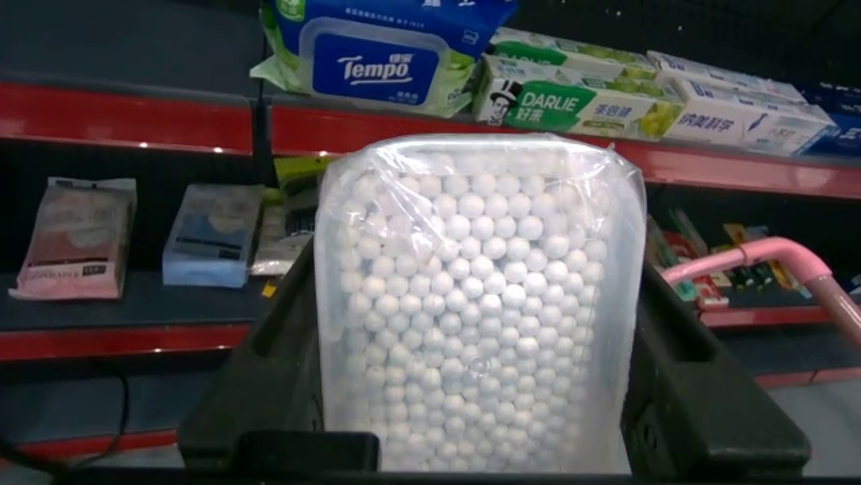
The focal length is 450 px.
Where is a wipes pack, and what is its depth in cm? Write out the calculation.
Location: (384, 54)
Opposite edges: (277, 57), (478, 57)
Size in pixels = 478 - 277 = 201 px
True size ≈ 16.1 cm
Depth = focal length · true size / size in pixels = 450 · 16.1 / 201 = 36.0 cm
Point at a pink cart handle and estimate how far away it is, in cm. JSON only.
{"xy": [772, 248], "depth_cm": 52.5}
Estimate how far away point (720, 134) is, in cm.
51.2
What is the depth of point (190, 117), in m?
0.367
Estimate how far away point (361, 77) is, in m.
0.361
